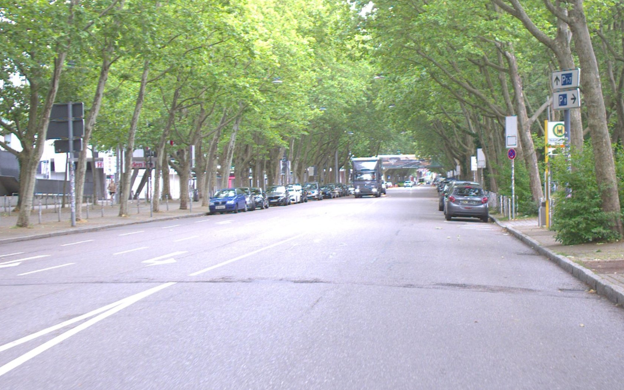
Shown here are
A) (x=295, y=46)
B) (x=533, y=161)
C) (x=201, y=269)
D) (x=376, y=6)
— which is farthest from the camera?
(x=295, y=46)

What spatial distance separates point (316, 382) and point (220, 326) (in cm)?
340

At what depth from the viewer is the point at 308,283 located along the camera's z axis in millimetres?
18086

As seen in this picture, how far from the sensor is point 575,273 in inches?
878

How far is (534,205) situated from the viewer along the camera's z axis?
50474 mm

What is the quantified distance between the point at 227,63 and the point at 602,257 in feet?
145

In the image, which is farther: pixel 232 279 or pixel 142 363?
pixel 232 279

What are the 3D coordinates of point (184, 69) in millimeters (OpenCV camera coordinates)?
(-6561, -6365, 65262)

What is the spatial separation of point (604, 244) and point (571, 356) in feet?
55.6

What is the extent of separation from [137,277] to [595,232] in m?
12.4

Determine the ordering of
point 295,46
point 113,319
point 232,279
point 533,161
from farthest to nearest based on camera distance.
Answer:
point 295,46
point 533,161
point 232,279
point 113,319

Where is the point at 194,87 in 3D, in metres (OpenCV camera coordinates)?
(-6.05, -5.47, 65.31)

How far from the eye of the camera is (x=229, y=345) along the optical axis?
11.6 metres

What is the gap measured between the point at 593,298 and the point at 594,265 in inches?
181

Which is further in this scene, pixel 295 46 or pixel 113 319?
pixel 295 46

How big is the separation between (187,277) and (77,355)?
28.3 ft

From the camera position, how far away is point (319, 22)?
262 ft

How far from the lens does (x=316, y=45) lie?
254ft

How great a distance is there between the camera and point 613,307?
1645cm

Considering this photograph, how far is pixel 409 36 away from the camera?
59.8 metres

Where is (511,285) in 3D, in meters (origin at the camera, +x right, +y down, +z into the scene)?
(3.00, 1.35, 19.27)

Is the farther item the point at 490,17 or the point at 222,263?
the point at 490,17

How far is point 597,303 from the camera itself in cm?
1690
